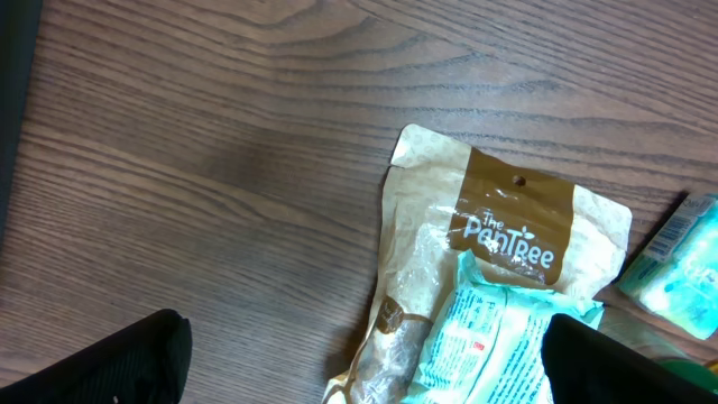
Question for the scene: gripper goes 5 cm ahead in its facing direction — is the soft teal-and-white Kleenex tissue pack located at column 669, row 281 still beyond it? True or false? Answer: True.
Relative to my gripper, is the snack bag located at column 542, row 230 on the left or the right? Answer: Right, I think.
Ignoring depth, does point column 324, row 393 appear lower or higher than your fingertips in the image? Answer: In the image, point column 324, row 393 appears lower than the fingertips.
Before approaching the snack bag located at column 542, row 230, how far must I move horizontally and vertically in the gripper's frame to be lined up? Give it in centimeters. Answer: The sideways and vertical offset from the gripper's axis to the snack bag located at column 542, row 230 is 10.6 cm to the right and 3.4 cm down.
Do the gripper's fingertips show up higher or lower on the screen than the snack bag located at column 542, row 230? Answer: In the camera image, the gripper's fingertips appear lower than the snack bag located at column 542, row 230.
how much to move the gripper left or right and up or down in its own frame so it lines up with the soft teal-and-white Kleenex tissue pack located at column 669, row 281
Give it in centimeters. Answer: The gripper should go 18.2 cm to the right and 6.2 cm down.
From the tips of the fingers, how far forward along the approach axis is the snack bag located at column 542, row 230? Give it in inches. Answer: Around 4.3 in to go.
